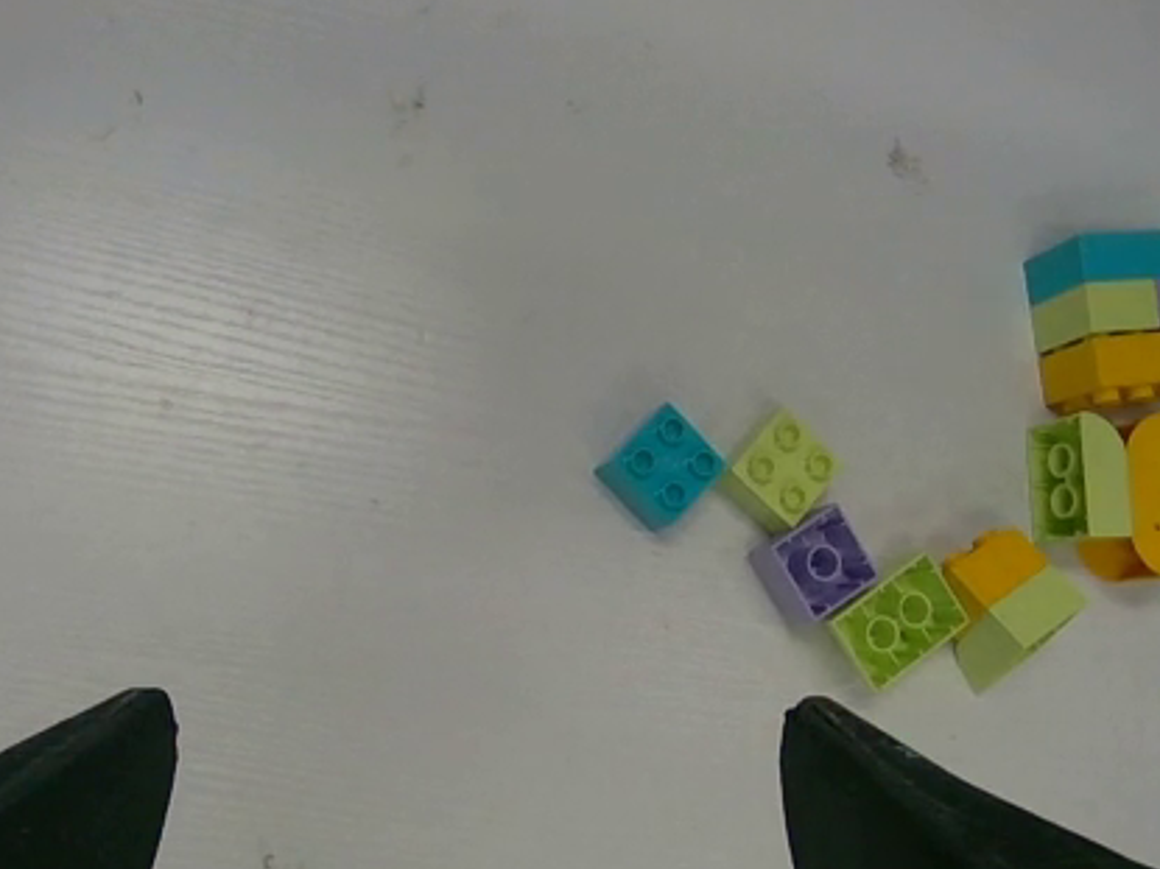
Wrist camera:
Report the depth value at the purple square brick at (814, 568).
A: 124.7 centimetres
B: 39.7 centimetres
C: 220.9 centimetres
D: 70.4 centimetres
B
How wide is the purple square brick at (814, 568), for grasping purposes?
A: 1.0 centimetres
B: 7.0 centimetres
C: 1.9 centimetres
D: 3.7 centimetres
D
